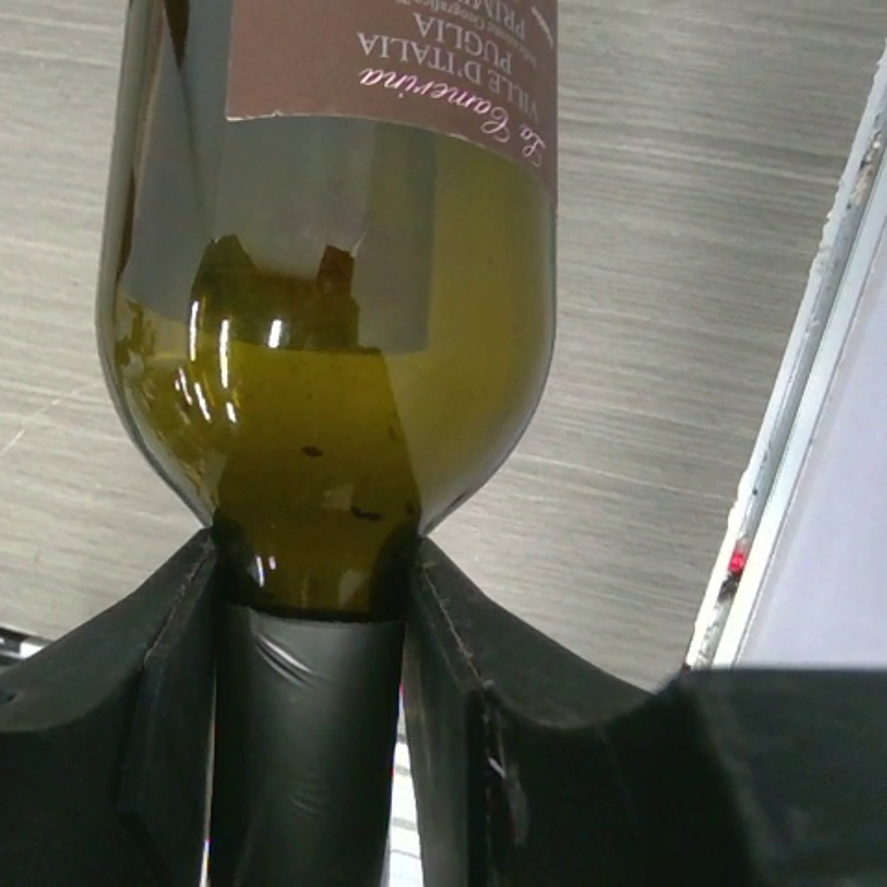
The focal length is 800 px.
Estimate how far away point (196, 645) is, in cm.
10.8
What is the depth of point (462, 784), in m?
0.078
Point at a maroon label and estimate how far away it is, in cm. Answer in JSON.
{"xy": [437, 65], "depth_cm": 10.5}
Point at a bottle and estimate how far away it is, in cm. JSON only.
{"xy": [328, 281], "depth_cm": 10.4}
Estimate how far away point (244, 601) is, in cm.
12.0
